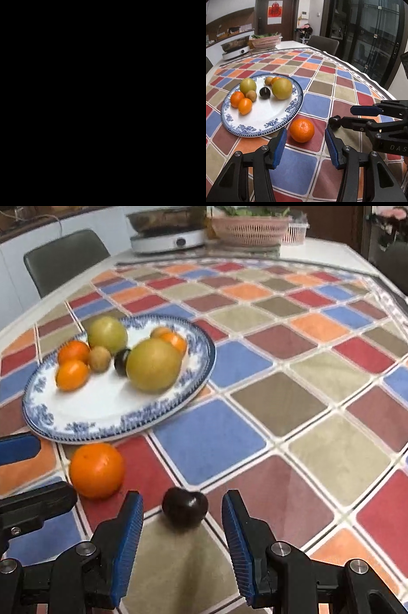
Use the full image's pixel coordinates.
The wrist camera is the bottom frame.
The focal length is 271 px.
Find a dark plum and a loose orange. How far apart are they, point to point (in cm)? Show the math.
Dark plum: at (185, 506), depth ≈ 15.1 cm
Loose orange: at (96, 471), depth ≈ 16.6 cm
Difference in the image plane ≈ 5.9 cm
Depth difference = 16.6 − 15.1 = 1.5 cm
Straight-line distance = √(difference in the image plane² + depth difference²) = √(5.9² + 1.5²) = 6.1 cm
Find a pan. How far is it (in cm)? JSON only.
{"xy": [169, 226], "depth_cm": 61.7}
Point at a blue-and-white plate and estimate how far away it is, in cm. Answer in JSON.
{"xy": [73, 426], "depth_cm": 22.5}
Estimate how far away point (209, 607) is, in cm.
12.8
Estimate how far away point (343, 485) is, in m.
0.165
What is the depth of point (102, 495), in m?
0.171
